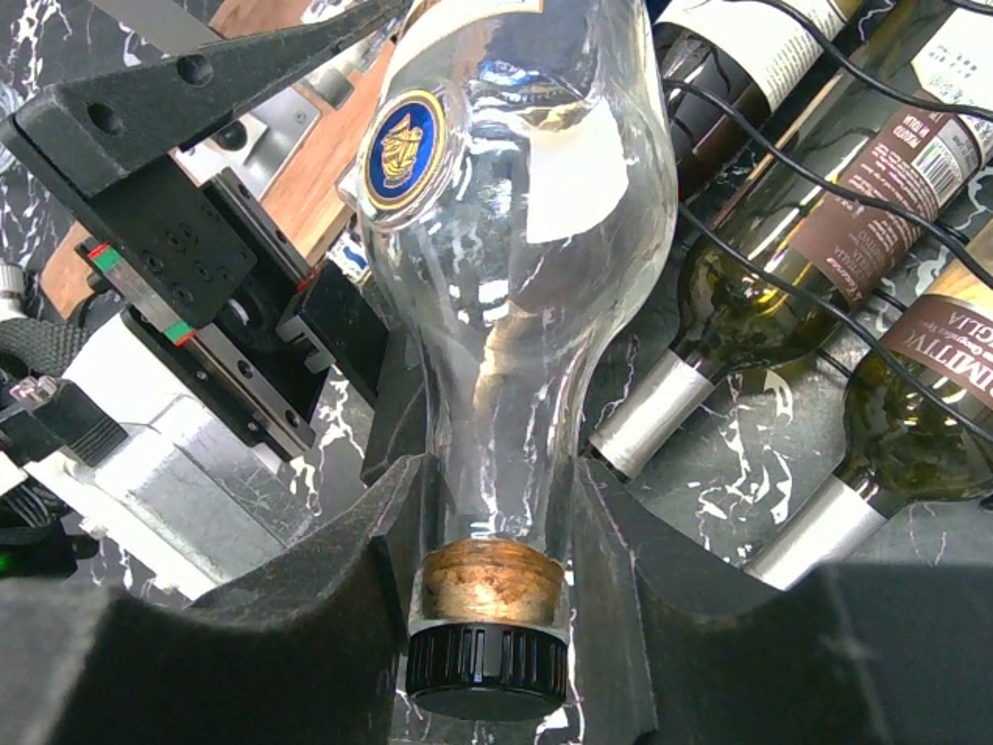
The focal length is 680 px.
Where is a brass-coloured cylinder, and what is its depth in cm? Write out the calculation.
Pixel: (490, 577)
Opposite edges: (424, 576), (560, 585)
Apparent span = sqrt((560 - 424)**2 + (585 - 576)**2) = 136 px
Actual span ~ 2.5 cm
Distance from the camera = focal length * actual span / apparent span = 680 * 2.5 / 136 = 12.5 cm
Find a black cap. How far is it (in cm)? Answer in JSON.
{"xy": [485, 669], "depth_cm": 11.1}
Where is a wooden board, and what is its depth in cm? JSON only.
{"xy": [306, 209], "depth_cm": 46.9}
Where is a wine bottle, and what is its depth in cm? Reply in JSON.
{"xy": [898, 151], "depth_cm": 26.8}
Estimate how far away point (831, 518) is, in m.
0.281
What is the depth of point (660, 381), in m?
0.314
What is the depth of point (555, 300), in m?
0.140
